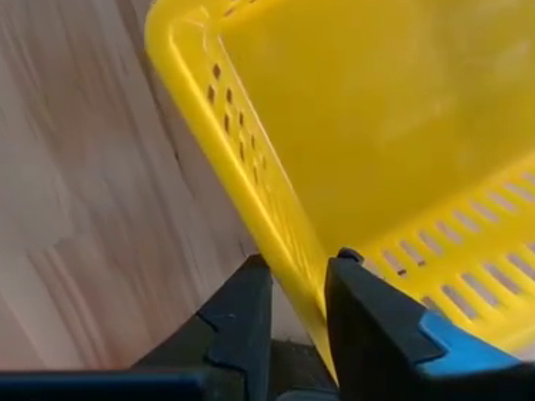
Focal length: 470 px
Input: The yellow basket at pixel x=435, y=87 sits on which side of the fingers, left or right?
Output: right
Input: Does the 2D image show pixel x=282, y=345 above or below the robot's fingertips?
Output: below
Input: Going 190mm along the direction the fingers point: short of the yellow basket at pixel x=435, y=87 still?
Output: no
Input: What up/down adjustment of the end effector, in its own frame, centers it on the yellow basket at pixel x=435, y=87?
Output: up 30mm
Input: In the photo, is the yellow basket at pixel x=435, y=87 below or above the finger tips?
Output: above
